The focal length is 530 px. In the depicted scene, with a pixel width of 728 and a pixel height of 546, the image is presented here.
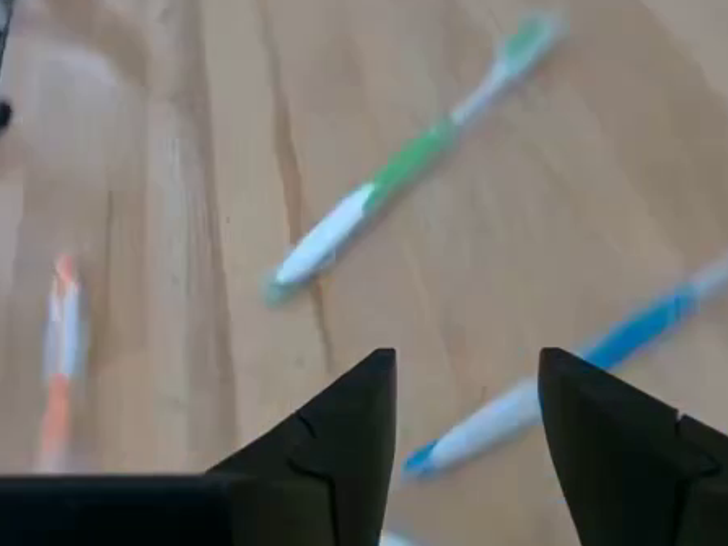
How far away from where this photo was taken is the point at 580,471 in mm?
82

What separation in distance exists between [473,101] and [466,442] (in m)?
0.158

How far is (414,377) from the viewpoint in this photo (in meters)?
0.206

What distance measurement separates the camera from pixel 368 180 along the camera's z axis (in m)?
0.256

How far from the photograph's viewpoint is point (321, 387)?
220mm

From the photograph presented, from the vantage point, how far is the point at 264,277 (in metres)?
0.255

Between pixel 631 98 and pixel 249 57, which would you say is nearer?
pixel 631 98

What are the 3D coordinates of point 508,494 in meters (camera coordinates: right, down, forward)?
(0.050, 0.076, 0.175)

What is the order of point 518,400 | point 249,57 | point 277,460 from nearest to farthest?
point 277,460
point 518,400
point 249,57

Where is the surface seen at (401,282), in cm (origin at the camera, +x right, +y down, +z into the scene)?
(1.7, 0.4, 22.6)

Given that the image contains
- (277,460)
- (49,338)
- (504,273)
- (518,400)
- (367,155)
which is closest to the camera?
(277,460)

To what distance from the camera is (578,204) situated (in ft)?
0.688

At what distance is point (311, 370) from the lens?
8.86 inches

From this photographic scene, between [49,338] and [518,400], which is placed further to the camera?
[49,338]

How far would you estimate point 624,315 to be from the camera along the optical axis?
18.5 cm

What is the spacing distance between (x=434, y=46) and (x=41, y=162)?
0.268m

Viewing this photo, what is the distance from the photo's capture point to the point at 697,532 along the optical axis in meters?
0.052

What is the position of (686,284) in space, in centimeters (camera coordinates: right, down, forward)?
(11.7, 0.4, 18.0)

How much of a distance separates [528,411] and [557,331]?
0.032 m

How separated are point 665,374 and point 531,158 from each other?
106 millimetres

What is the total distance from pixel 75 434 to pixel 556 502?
217mm

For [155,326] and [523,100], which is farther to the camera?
[155,326]

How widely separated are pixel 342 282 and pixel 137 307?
113 mm
